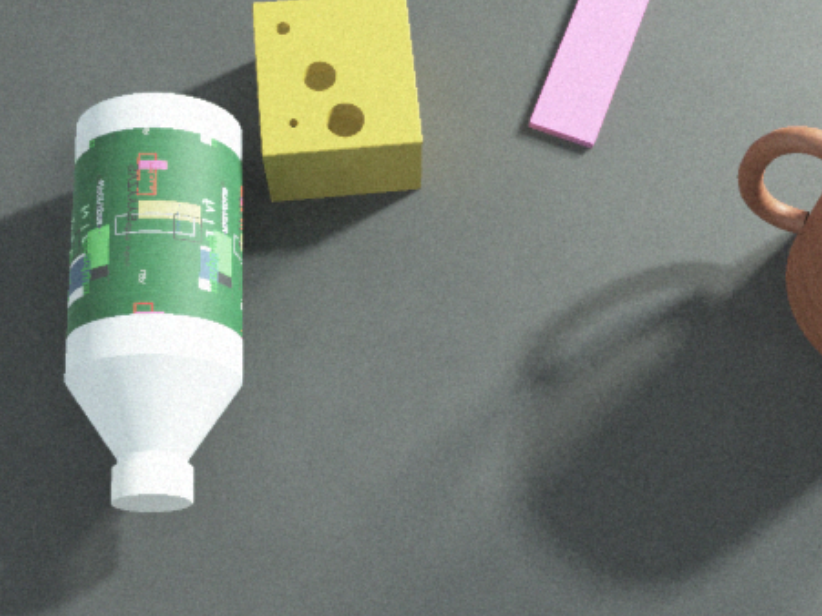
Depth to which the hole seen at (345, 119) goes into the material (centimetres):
1.4 centimetres
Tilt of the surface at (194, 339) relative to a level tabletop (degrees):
35°
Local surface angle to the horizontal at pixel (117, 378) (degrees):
38°
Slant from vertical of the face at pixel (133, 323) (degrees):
86°
